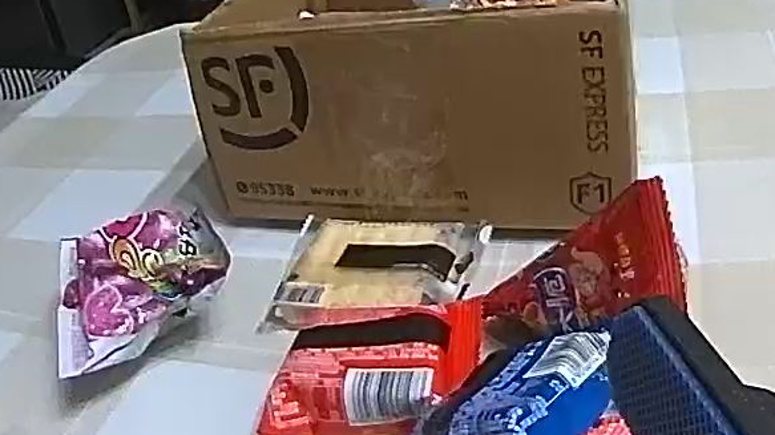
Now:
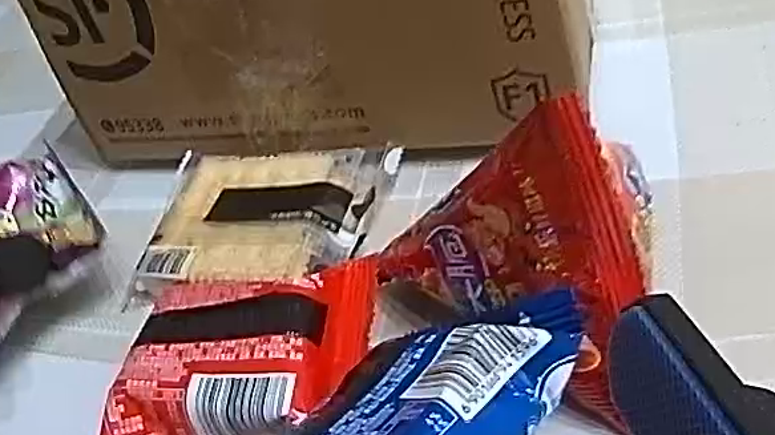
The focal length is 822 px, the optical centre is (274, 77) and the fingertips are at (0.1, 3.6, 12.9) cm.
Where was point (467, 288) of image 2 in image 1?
[560, 314]
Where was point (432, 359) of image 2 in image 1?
[544, 354]
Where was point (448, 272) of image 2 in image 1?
[546, 303]
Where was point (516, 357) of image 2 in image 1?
[602, 353]
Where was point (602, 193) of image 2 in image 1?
[668, 250]
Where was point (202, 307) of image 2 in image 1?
[350, 323]
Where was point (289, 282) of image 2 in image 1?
[422, 308]
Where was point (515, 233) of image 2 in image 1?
[605, 271]
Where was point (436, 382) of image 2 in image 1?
[551, 364]
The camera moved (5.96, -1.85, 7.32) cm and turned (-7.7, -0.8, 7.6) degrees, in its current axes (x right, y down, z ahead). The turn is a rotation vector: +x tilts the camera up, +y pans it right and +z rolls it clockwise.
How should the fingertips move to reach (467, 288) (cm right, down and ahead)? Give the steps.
Same point in image 1: (560, 314)
Lens distortion: too large to triangulate
Depth ≈ 18.5 cm
Right of the camera ≈ 4.5 cm
Down from the camera ≈ 4.9 cm
Offset = (right, down, depth) - fingertips = (4.5, 4.9, 18.5) - (0.1, 3.6, 12.9) = (4.4, 1.3, 5.6) cm
Between the fingers? no
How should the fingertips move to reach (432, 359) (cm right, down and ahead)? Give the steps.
Same point in image 1: (544, 354)
Lens distortion: significant, but it mostly cancels in the depth
With the camera's turn undone = (544, 354) rotated by (7.7, 0.8, -7.6) degrees = (574, 200)
Parallax in y = 200 - 359 = -159 px
Pixels from centre = 200 - 77 = 123 px
Depth = (focal length · move down - pixels from centre · move ahead) / parallax = (822 · (-1.85) - 123 · 7.32) / (-159) = (-1520.7 - 900.36) / (-159) = -2421.06 / (-159) = 15.2 cm
Right of the camera ≈ 3.1 cm
Down from the camera ≈ 5.5 cm
Offset = (right, down, depth) - fingertips = (3.1, 5.5, 15.2) - (0.1, 3.6, 12.9) = (3.0, 1.9, 2.3) cm
Between the fingers? no
